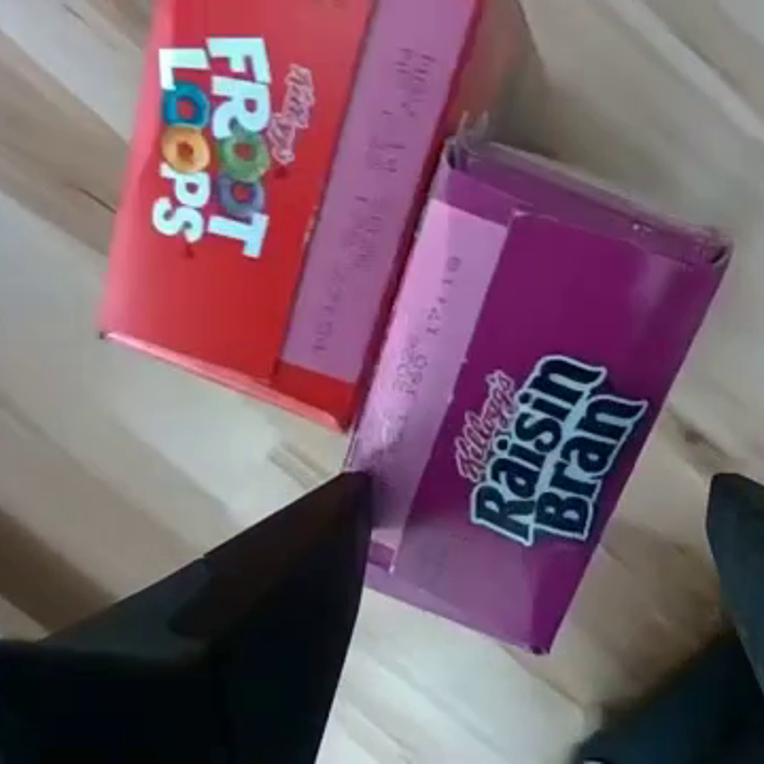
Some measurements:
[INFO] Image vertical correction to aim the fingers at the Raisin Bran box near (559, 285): Up
